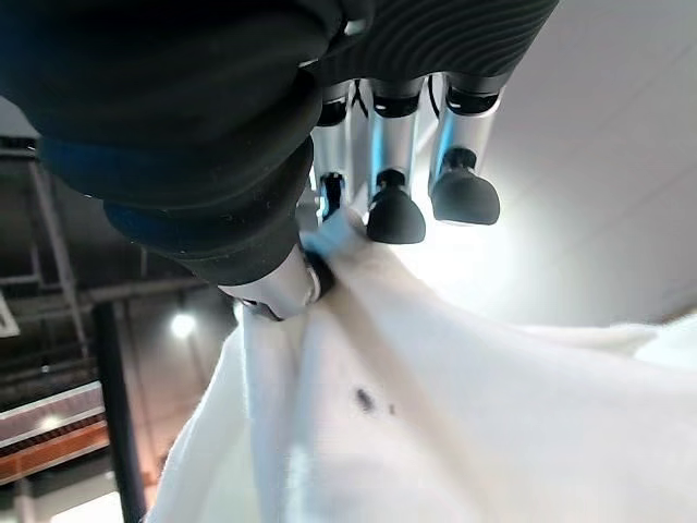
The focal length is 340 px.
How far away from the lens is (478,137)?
0.135m

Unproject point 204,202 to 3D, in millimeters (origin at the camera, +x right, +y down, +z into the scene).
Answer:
(-25, -15, 66)

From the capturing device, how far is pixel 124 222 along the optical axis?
0.254 feet

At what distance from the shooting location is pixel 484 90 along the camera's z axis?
0.378 feet

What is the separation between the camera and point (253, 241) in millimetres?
85

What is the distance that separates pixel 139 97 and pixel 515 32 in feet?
0.274

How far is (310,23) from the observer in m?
0.052

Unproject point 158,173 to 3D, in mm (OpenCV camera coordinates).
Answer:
(-30, -18, 60)

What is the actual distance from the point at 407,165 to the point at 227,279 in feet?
0.316

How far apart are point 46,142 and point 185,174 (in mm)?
25

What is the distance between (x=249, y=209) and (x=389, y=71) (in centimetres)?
5.3

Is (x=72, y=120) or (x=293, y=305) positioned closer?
(x=72, y=120)

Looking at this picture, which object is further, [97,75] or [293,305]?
[293,305]

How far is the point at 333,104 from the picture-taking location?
0.128 m

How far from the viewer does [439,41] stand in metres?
0.081

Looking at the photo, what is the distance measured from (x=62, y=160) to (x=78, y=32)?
0.026 meters

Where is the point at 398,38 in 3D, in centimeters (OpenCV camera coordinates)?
(1.5, -5.5, 7.9)

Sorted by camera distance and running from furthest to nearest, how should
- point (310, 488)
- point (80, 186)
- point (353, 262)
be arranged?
point (353, 262) → point (310, 488) → point (80, 186)

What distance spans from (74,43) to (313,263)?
103mm

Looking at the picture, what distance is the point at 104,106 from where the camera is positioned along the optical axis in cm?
4.8

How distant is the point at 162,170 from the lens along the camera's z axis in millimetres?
60

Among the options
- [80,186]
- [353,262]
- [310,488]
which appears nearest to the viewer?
[80,186]

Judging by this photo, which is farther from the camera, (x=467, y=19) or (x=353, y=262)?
(x=353, y=262)
